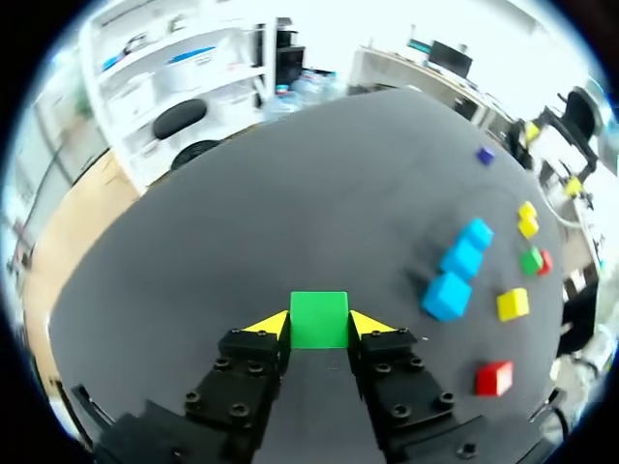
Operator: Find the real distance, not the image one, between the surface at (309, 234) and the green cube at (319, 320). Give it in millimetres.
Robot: 101
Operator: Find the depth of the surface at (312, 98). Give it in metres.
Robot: 1.331
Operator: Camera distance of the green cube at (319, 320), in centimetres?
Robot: 9.8
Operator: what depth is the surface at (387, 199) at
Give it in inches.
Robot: 8.7
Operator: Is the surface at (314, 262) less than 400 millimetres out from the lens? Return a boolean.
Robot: True
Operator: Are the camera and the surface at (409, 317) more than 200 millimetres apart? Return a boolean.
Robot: False
